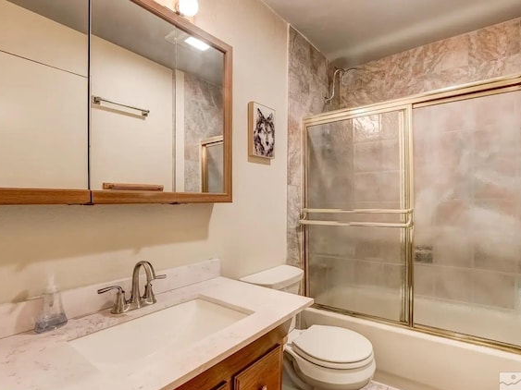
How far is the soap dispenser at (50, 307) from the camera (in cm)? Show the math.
Endpoints: (53, 275), (36, 332)
Physical size ≈ 18.4 cm
Apparent size = √((53 − 36)² + (332 − 275)²) = 59 px
Focal length ≈ 280 px
Distance = focal length × physical size ÷ apparent size = 280 × 18.4 ÷ 59 = 87.3 cm
